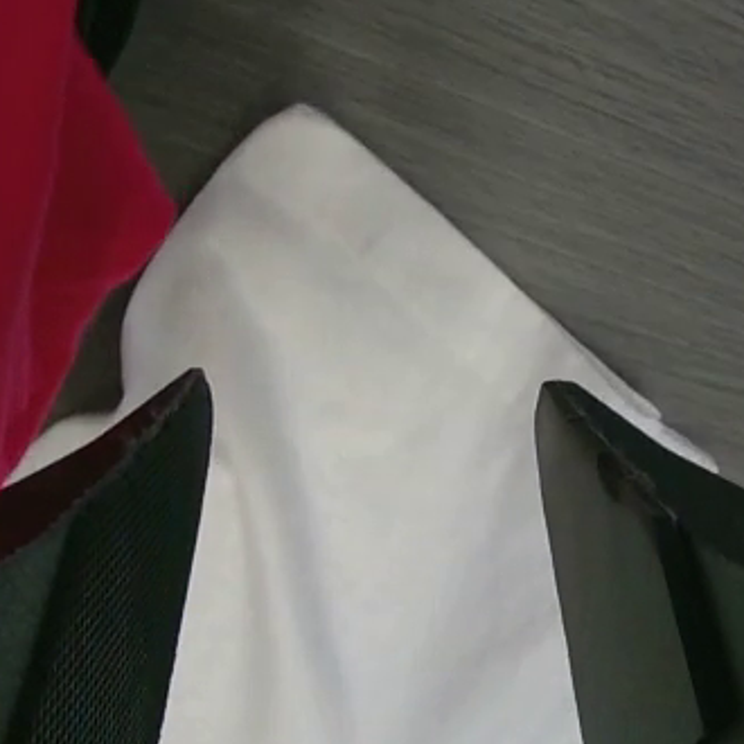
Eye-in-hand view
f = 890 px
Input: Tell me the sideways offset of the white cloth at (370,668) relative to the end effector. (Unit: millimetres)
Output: 6 millimetres left
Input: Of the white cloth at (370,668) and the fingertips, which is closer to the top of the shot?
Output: the fingertips
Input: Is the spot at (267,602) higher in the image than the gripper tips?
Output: no
